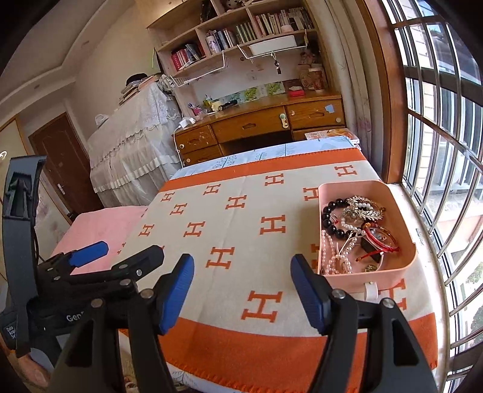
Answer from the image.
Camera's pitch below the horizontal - 33 deg
